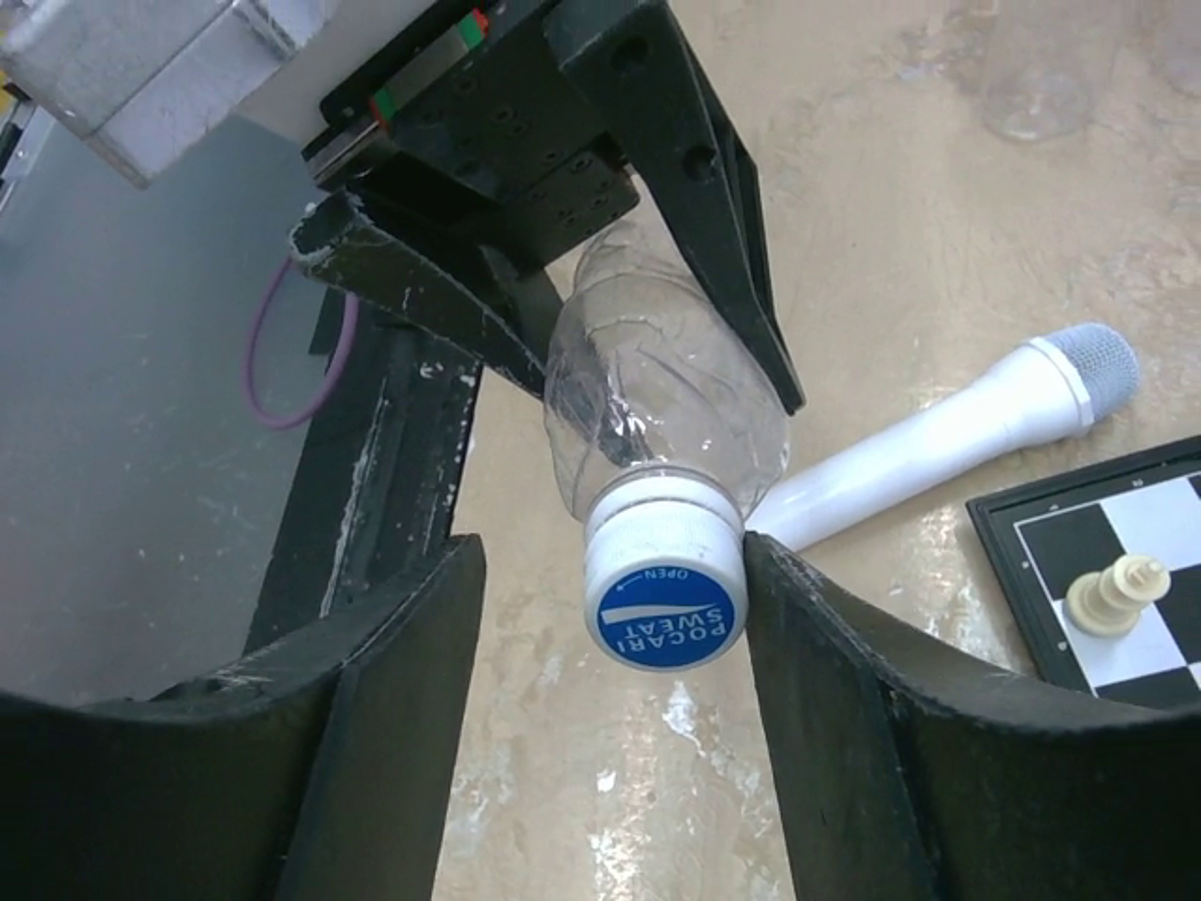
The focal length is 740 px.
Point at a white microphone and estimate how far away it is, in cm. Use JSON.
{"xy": [1064, 380], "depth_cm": 31.1}
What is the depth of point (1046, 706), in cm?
6.2
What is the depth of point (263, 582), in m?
0.430
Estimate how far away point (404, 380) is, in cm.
46.2
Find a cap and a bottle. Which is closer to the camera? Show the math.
Cap: at (665, 577), depth ≈ 12.6 cm
Bottle: at (665, 417), depth ≈ 15.5 cm
Comparison: 12.6 < 15.5
Closer: cap
